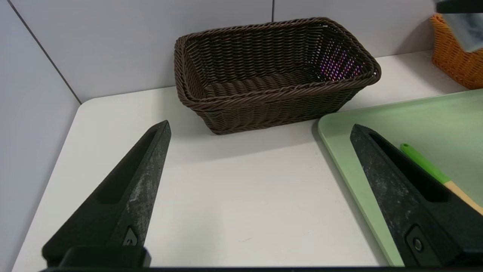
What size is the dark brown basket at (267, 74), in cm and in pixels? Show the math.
Physical span ≈ 29.8 cm
Edge pixels: (177, 87), (374, 58)
Apparent span = sqrt((374 - 177)^2 + (87 - 58)^2) = 199 px
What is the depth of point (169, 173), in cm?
36.5
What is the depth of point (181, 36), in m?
0.440
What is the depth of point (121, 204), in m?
0.072
